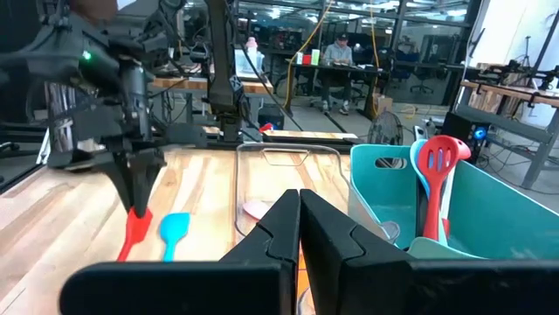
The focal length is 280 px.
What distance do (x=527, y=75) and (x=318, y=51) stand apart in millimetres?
2196

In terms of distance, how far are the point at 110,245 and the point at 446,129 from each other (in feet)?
10.76

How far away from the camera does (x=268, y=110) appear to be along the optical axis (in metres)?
2.72

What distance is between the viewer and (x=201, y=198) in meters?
0.50

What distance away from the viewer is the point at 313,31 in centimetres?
397.3

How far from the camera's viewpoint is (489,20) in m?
3.56

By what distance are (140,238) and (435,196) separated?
1.320 ft

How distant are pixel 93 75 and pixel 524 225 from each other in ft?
1.80

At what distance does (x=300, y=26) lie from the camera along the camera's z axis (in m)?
3.96

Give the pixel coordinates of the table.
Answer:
(302, 187)

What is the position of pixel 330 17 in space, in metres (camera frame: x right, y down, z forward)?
(0.717, -1.970, 3.984)

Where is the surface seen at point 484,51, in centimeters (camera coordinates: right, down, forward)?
(264.8, -138.0, 363.7)

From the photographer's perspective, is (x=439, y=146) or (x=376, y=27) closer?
(x=439, y=146)

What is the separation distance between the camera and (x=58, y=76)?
0.29 m

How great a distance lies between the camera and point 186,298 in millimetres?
36

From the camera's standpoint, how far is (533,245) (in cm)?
33.8

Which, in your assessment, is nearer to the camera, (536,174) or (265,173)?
(265,173)

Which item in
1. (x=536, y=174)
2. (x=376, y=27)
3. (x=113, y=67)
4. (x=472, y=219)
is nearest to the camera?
(x=113, y=67)

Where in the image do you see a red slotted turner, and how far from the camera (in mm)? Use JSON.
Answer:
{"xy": [438, 162], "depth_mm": 418}
